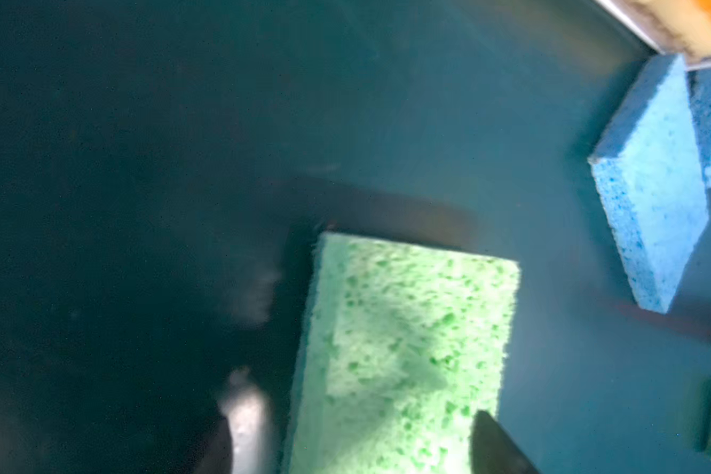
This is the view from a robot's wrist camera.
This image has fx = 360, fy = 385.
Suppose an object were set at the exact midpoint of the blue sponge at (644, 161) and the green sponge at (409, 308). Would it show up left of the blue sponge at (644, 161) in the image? Yes
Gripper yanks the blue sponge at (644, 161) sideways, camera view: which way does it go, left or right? Left
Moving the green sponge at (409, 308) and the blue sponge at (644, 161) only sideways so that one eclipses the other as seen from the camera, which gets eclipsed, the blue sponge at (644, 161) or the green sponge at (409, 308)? The blue sponge
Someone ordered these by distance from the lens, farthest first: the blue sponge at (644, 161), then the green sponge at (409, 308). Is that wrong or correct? Correct
